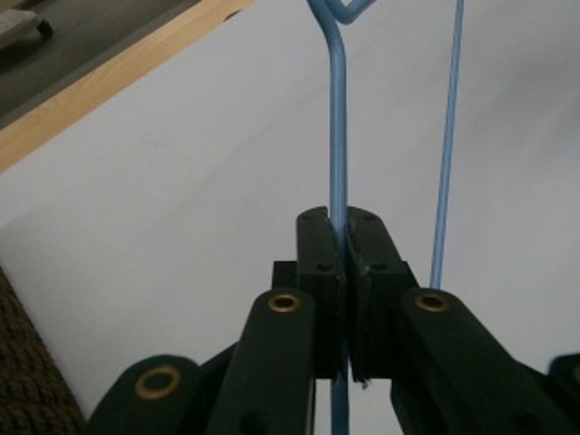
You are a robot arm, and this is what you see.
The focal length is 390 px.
Question: Is the distance from the camera to the spot at (x=4, y=232) smaller than the distance from the camera to the spot at (x=435, y=276)? True or false?
Answer: false

Question: Depth reading at the spot at (x=227, y=135)? A rough figure will do. Spell it out.
Answer: thirty-seven centimetres

Question: Compare the depth of the spot at (x=504, y=222) and the spot at (x=35, y=193); which is closer to the camera?
Answer: the spot at (x=504, y=222)

Question: How far does the spot at (x=501, y=80) lie from the point of view of this shot? A rough figure will do. Spell it out.
Answer: thirty-five centimetres

Question: How far are the spot at (x=227, y=135) and the spot at (x=35, y=193) from each other? A rough figure will do. Spell it out.
Answer: nineteen centimetres

Question: Depth to the spot at (x=553, y=89), please. A rough figure will do. Spell it out.
Answer: thirty-four centimetres

Question: How far apart are the spot at (x=501, y=80) and the spot at (x=435, y=276) in real space, point to point? A rough figure will do. Spell it out.
Answer: twenty-one centimetres

